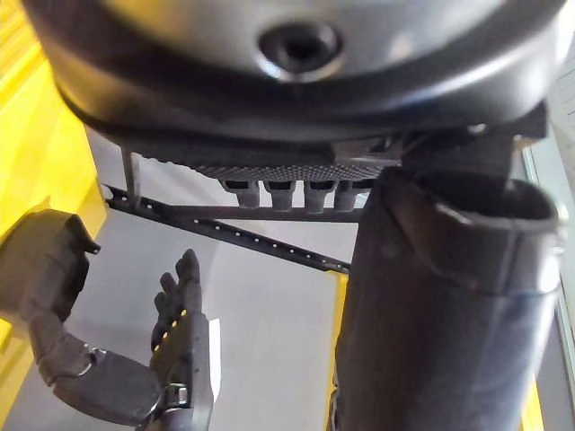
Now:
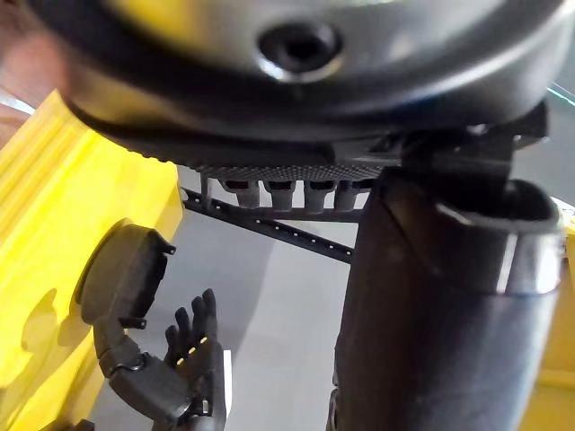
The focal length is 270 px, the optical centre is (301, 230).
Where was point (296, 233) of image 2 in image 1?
[238, 233]
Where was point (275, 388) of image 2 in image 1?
[219, 393]
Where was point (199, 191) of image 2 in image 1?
[125, 188]
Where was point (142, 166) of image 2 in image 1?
[47, 163]
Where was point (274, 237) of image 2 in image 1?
[214, 237]
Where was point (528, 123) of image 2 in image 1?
on the gripper
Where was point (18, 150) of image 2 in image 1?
out of view
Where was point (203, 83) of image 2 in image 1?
on the gripper
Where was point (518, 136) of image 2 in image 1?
on the gripper
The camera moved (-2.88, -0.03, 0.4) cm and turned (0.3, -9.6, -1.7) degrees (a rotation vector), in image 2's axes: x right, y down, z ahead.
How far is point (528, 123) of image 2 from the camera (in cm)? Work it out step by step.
Same point in image 1: it moves with the camera, so can't triangulate
Depth ≈ 5.4 cm
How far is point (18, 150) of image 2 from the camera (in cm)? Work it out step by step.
Same point in image 1: out of view, so can't triangulate
Depth ≈ 18.9 cm
